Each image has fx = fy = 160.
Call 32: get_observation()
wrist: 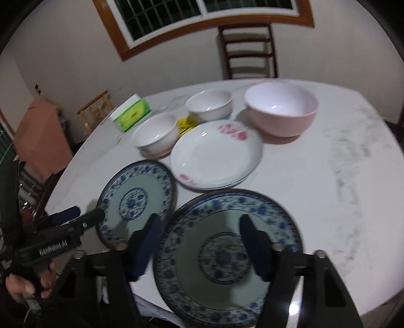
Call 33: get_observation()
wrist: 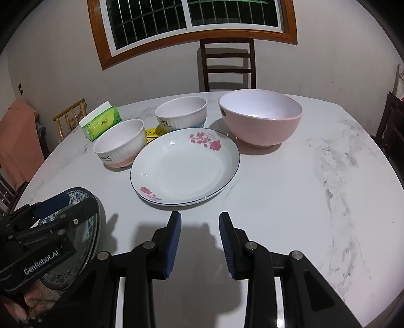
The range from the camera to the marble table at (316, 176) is 8.0in.
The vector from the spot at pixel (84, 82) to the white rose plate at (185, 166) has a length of 60.6in.
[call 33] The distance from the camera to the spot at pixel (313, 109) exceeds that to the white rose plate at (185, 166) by 4.7in.
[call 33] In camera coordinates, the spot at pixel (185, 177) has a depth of 9.5in.
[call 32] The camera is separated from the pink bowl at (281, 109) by 11.9in.
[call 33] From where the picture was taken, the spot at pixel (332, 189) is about 7.1in away.
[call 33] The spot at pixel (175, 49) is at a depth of 32.2in.
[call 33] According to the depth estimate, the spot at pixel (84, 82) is 37.9in from the camera.
